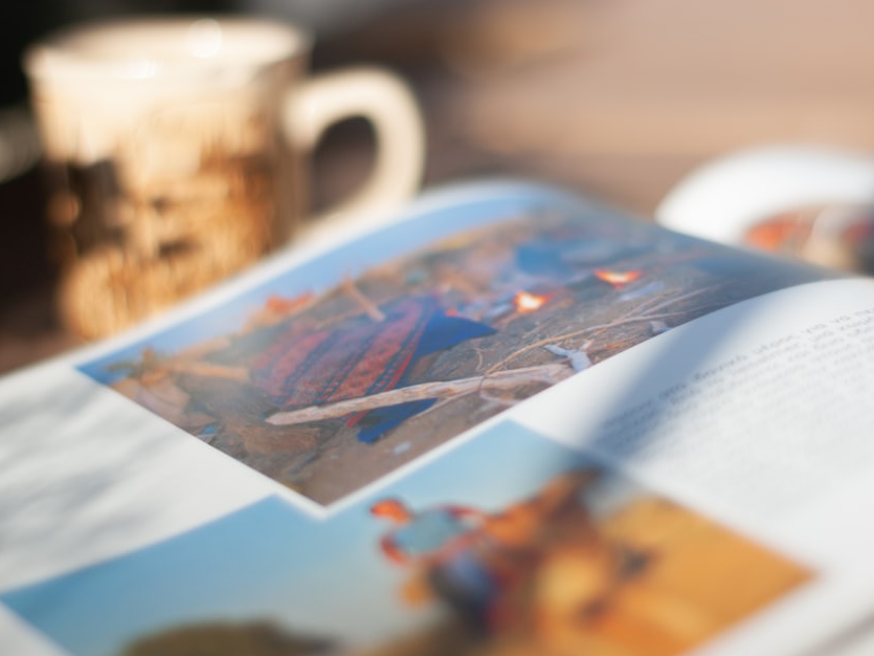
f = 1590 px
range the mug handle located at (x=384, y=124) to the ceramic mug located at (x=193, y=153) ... 7.9 cm
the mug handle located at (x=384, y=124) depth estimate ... 49.4 cm
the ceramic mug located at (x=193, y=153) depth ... 43.5 cm
